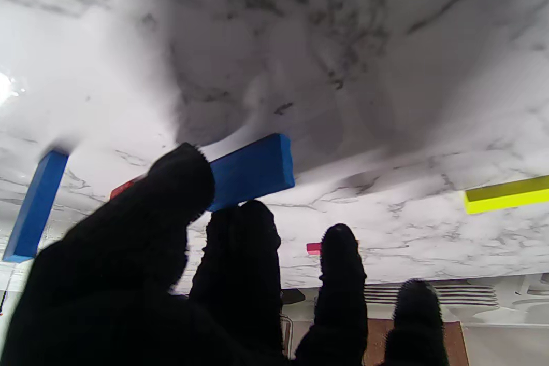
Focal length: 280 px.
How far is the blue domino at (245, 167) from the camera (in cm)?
11.0
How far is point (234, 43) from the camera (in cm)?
6.9
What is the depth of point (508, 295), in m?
0.44
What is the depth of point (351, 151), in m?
0.11
